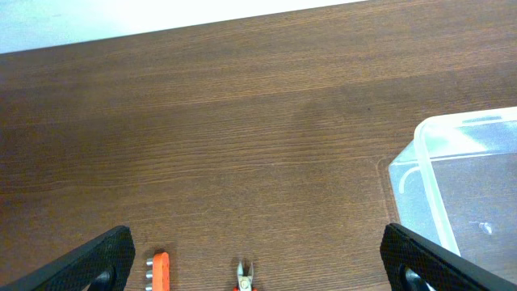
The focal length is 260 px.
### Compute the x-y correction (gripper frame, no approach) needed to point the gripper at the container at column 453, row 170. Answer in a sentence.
It's 223 mm right and 84 mm down in the gripper's frame.

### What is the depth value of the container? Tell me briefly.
Estimated at 297 mm.

